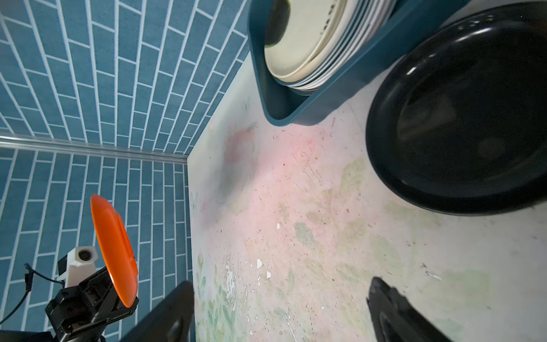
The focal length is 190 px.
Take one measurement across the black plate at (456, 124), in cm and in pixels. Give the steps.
Actual size: about 14.8 cm
Edge pixels: (456, 22), (456, 214)
Apparent size = 214 - 22 = 192 px
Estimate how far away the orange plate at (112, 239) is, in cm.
22.6
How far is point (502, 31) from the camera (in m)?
0.14
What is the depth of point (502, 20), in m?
0.14
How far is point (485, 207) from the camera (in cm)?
14.3
